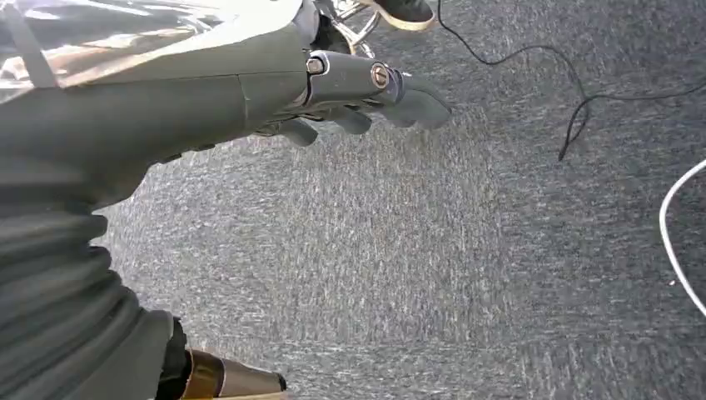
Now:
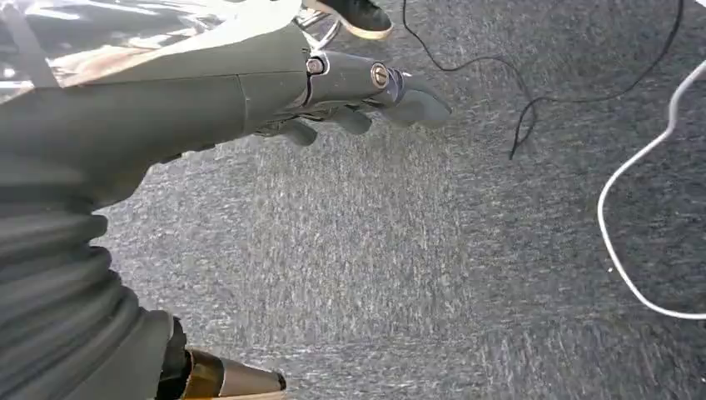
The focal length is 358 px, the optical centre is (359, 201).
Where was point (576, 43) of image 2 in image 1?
[639, 30]
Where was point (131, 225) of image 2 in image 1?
[172, 216]
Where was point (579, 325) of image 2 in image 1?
[633, 342]
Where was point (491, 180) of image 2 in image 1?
[537, 180]
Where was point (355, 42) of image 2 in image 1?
[395, 34]
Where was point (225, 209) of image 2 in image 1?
[260, 203]
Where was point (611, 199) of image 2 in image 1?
[676, 204]
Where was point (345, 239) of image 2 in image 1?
[379, 238]
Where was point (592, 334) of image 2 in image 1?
[648, 353]
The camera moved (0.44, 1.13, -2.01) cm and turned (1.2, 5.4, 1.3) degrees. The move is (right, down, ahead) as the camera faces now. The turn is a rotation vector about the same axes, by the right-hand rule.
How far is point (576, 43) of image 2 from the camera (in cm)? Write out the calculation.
Match in image 1: (639, 30)
Lens distortion: small
Without the rotation = (639, 30) rotated by (-1.2, -5.4, -1.3) degrees = (582, 44)
Shift in x = 582 − 576 = 6 px, too small to triangulate
Depth ≈ 91.2 cm
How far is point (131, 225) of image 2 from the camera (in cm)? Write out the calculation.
Match in image 1: (172, 216)
Lens distortion: small
Without the rotation = (172, 216) rotated by (-1.2, -5.4, -1.3) degrees = (127, 229)
Shift in x = 127 − 131 = -4 px, too small to triangulate
Depth ≈ 106.6 cm
